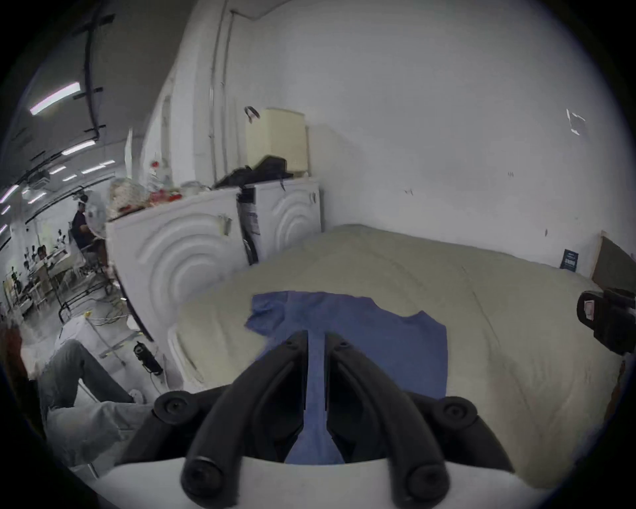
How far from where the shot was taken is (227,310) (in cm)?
48.6

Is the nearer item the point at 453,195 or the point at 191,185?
the point at 191,185

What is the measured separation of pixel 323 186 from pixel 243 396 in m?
1.42

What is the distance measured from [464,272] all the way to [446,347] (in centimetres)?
41.4

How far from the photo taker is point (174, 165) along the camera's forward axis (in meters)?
1.40

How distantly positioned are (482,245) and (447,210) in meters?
0.31

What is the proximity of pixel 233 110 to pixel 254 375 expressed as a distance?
78.58 inches

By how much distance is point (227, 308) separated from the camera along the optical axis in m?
0.49

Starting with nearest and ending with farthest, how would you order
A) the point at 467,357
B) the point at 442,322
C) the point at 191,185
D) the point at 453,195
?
1. the point at 467,357
2. the point at 442,322
3. the point at 191,185
4. the point at 453,195

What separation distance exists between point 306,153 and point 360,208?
551 mm

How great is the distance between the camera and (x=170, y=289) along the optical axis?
0.54m

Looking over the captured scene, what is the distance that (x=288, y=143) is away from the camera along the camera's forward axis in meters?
1.06

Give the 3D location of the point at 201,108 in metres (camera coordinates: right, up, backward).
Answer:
(-0.974, 1.231, -1.045)

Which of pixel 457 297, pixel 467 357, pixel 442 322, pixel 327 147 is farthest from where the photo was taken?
pixel 327 147

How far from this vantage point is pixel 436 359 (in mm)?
300

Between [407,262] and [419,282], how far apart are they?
0.512ft

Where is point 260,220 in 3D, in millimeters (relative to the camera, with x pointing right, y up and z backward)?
(-275, 167, -854)

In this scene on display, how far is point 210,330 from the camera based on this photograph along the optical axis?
40.8 centimetres

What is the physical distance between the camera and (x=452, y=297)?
18.27 inches

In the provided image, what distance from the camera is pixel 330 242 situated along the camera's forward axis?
0.94 metres

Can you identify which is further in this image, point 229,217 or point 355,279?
point 229,217

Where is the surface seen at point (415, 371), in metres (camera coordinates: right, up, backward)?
(0.187, -0.224, -0.286)

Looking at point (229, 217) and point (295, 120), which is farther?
point (295, 120)
